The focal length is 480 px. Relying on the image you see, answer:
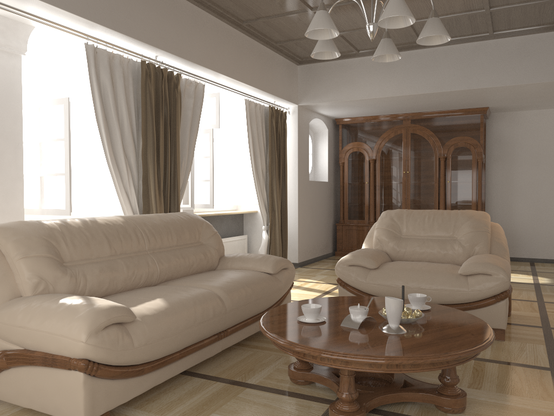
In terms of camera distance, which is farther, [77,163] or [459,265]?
[77,163]

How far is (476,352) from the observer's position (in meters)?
2.02

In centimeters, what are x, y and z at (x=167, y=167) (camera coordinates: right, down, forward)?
(-101, -37, 444)

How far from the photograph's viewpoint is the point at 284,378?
272 cm

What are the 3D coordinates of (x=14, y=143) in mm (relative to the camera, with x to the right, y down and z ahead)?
(-1936, -476, 3536)

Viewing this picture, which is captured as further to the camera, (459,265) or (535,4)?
(535,4)

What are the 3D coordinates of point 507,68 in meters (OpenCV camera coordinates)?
(2.69, -1.62, 5.59)

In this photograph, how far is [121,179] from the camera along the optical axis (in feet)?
13.3

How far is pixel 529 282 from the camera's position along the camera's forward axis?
18.5ft

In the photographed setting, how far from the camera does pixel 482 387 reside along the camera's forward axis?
2581 mm

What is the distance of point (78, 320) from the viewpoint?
203 centimetres

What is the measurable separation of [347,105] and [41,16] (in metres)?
4.37

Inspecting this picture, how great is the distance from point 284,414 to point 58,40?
3393 millimetres

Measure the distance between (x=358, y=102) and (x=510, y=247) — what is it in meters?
3.35

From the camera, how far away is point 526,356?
10.1 ft

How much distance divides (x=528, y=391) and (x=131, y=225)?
8.27 feet

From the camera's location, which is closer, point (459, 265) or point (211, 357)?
point (211, 357)

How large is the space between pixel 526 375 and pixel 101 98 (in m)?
3.57

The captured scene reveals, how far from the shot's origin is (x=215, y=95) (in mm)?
5589

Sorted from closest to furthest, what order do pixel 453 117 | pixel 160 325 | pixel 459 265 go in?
pixel 160 325 < pixel 459 265 < pixel 453 117

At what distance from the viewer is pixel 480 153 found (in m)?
7.07

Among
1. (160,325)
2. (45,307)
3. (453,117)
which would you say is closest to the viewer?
(45,307)

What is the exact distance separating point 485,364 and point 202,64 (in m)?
3.58
